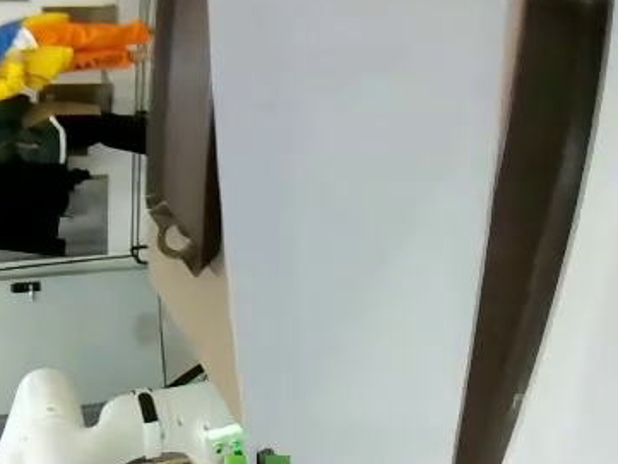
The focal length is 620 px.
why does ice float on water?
Ice is less dense than liquid water.

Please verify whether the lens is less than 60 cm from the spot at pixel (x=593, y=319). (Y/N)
Y

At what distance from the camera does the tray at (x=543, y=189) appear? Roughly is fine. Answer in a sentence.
Along the camera's viewing axis, the tray at (x=543, y=189) is 28 cm out.

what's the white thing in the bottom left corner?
a robot arm

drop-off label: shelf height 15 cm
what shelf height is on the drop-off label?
15 cm

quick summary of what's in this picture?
A sideways view of a workspace with a big plain pale surface in the middle, dark brown tray-like pieces on either side, and colorful clothing in the background.

